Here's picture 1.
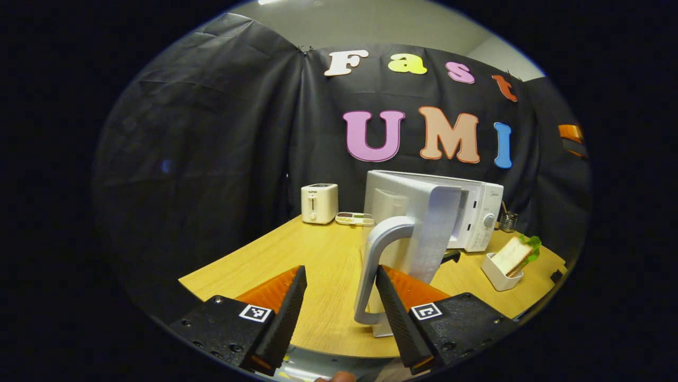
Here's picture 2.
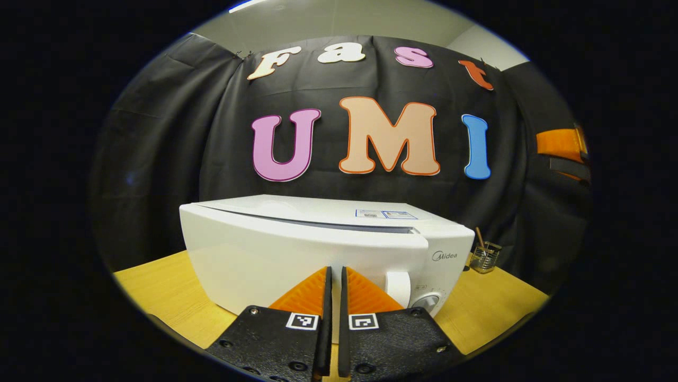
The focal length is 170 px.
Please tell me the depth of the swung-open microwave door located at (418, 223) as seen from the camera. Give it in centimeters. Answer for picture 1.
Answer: Its depth is about 12.0 cm.
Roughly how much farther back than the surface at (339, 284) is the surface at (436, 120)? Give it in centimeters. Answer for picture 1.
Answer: It's 35.4 cm deeper.
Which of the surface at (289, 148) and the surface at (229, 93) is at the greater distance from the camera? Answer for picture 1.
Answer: I think the surface at (289, 148).
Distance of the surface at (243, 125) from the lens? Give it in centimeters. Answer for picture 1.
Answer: Somewhere near 57.3 cm.
